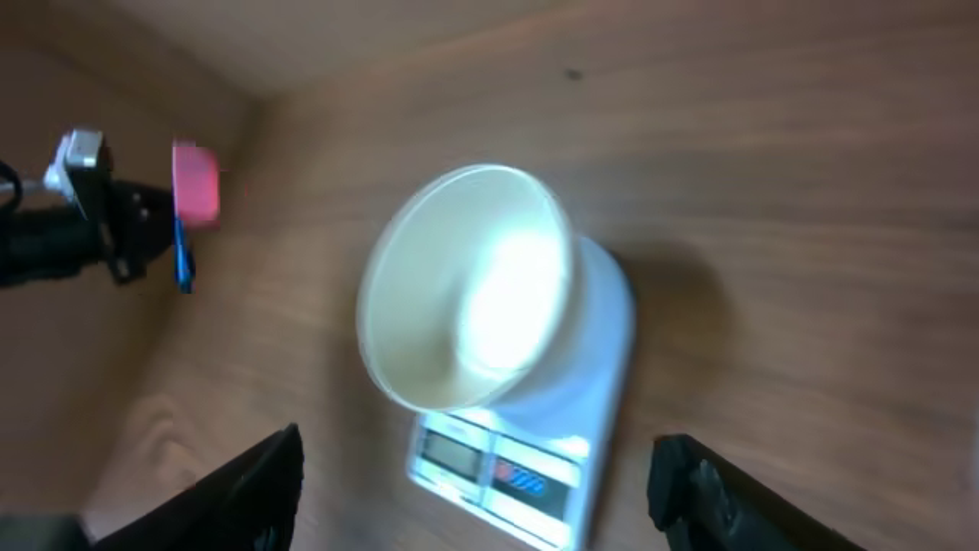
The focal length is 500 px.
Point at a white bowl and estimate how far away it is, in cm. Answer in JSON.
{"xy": [470, 267], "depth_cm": 39.7}
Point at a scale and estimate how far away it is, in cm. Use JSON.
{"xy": [508, 459], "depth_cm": 35.0}
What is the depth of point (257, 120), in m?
0.923
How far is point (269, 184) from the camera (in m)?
0.795
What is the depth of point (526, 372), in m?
0.273
